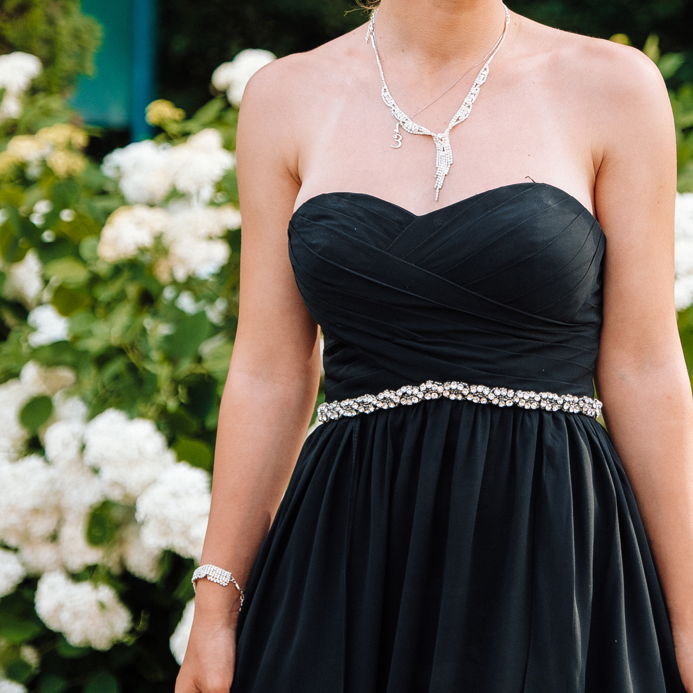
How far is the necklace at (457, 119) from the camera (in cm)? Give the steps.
Endpoints: (509, 12), (434, 195)
Real size: about 18.3 cm
Size in pixels = sqrt((509 - 434)^2 + (195 - 12)^2) = 198 px
Focal length: about 2880 px
Distance from the camera = focal length * real size / size in pixels = 2880 * 18.3 / 198 = 266.2 cm
